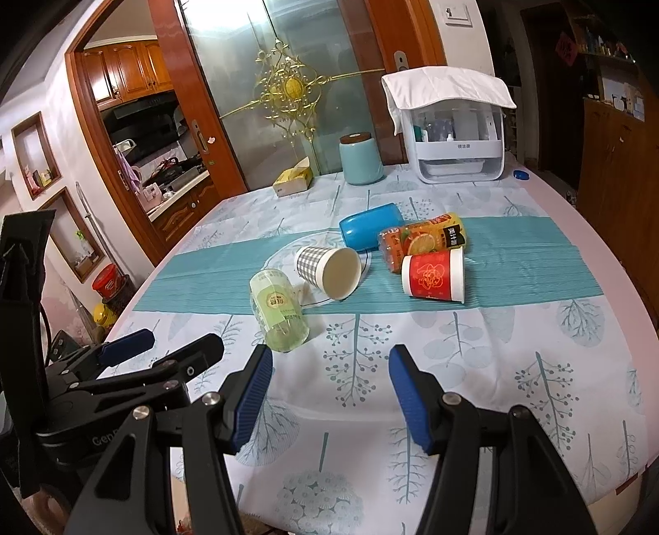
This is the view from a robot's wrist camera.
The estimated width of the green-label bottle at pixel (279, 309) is 6cm.
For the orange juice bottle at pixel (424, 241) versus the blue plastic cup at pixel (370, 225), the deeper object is the blue plastic cup.
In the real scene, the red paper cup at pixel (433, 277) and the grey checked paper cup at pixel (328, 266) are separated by 13cm, point to point.
